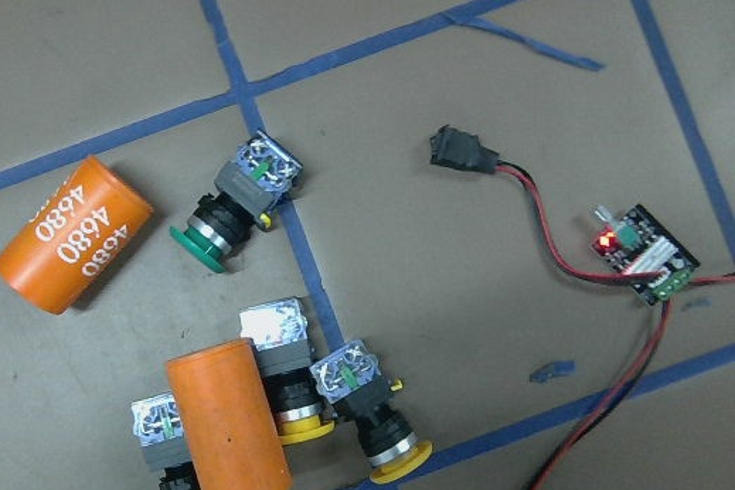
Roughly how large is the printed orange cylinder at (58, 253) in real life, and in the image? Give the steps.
Real size ≈ 7.9 cm
Endpoints: (21, 295), (122, 182)
Size in pixels = √((122 - 21)² + (295 - 182)²) = 152 px
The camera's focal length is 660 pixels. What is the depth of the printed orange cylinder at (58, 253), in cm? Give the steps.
Distance from the camera = focal length · real size / size in pixels = 660 · 7.9 / 152 = 34.3 cm
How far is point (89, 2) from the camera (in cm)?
39.2
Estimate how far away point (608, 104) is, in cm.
38.6
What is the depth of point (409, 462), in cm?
34.6
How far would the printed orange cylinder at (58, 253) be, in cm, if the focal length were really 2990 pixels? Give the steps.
Distance from the camera = focal length · real size / size in pixels = 2990 · 7.9 / 152 = 155.4 cm
